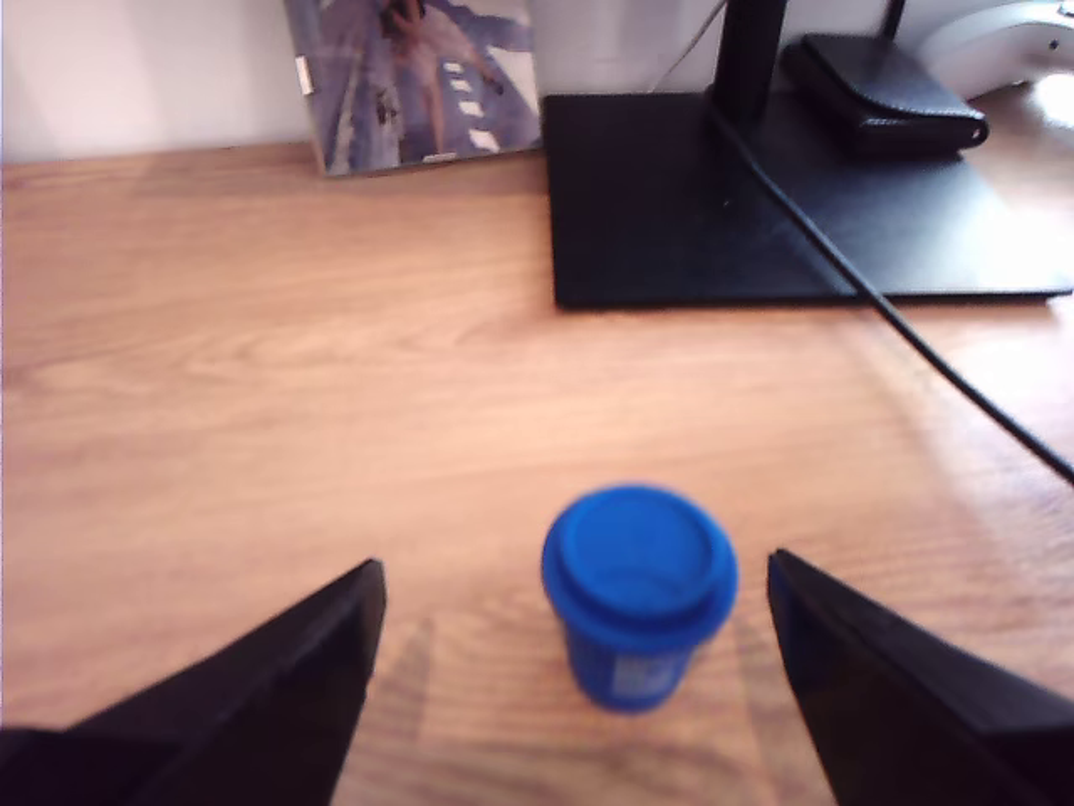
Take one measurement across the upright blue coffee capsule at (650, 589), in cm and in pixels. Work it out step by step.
True size ≈ 3.2 cm
Edge pixels: (560, 621), (735, 561)
Size in pixels = √((735 − 560)² + (621 − 561)²) = 185 px
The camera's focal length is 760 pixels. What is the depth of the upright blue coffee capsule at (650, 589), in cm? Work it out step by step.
Distance = focal length × true size / size in pixels = 760 × 3.2 / 185 = 13.1 cm
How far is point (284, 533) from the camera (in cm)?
18.8
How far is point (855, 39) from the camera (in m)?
0.379
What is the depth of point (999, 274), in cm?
26.8
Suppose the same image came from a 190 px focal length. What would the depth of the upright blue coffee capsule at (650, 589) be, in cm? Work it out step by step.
Distance = focal length × true size / size in pixels = 190 × 3.2 / 185 = 3.3 cm
